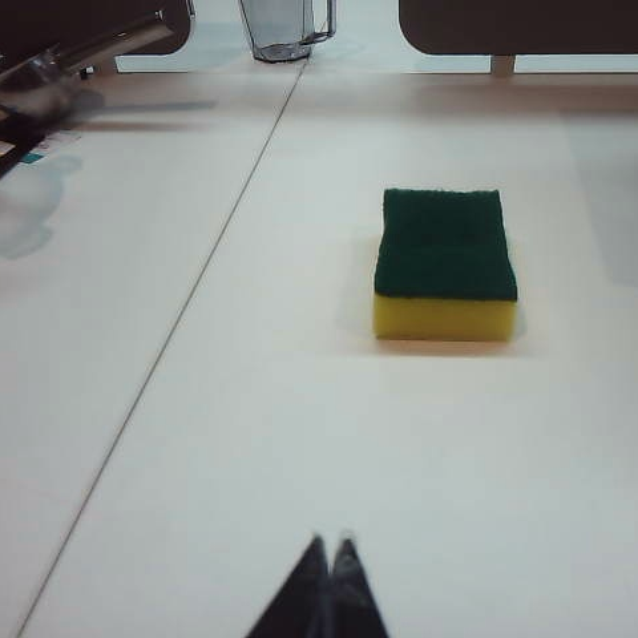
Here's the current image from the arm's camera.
The sponge sits 294 millimeters from the camera.
With the gripper as reference, the sponge sits to the right.
